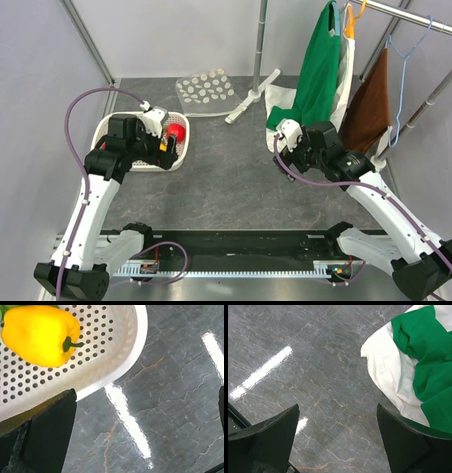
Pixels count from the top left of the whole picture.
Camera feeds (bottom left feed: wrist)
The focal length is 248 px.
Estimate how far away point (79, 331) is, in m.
0.35
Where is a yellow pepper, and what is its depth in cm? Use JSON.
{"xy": [39, 335], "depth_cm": 28.0}
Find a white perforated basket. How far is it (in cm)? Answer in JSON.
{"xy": [113, 317], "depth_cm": 35.0}
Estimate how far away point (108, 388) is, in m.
0.36
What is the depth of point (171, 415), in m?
0.36
